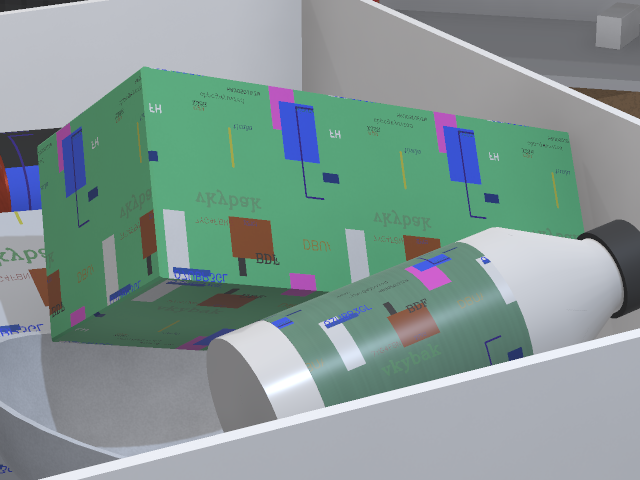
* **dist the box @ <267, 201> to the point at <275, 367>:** 7.7 cm
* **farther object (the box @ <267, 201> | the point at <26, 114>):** the point at <26, 114>
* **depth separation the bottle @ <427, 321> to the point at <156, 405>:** 9.3 cm
